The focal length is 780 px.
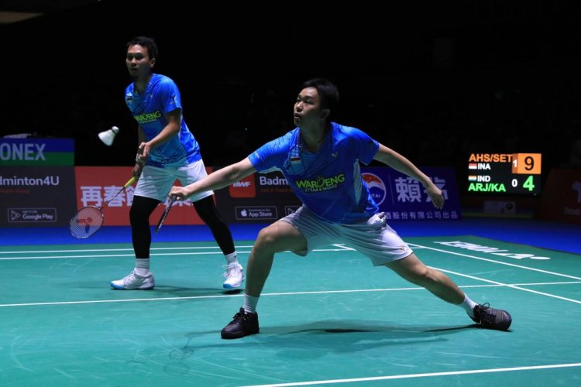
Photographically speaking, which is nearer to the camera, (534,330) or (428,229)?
(534,330)

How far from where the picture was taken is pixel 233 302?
5816 millimetres

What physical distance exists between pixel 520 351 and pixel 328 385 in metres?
1.32

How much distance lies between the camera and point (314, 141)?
4.56 metres

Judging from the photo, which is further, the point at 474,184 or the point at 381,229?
the point at 474,184

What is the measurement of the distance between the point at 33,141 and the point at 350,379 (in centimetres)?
839

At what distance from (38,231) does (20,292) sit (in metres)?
4.58

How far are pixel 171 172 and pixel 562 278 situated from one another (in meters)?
3.66

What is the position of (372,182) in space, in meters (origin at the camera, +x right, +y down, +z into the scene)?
(1.28, -0.18, 12.28)

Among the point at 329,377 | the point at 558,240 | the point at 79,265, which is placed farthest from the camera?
the point at 558,240

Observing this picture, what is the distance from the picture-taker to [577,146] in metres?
14.7

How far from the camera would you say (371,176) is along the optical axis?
40.3ft

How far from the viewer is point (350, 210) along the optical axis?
15.2 ft

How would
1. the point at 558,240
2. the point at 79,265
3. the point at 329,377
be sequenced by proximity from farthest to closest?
the point at 558,240 > the point at 79,265 > the point at 329,377

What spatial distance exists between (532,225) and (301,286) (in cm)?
717

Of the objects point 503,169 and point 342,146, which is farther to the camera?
point 503,169

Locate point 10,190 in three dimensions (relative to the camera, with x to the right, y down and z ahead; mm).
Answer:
(-3848, -48, 10758)

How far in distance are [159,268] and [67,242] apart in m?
2.41

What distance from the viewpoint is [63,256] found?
8.22 m

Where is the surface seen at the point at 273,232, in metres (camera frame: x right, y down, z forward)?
(-0.10, 0.23, 4.61)

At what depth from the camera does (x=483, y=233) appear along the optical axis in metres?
11.3

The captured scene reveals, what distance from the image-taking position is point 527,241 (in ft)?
34.6

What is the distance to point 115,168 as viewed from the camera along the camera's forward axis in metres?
11.4
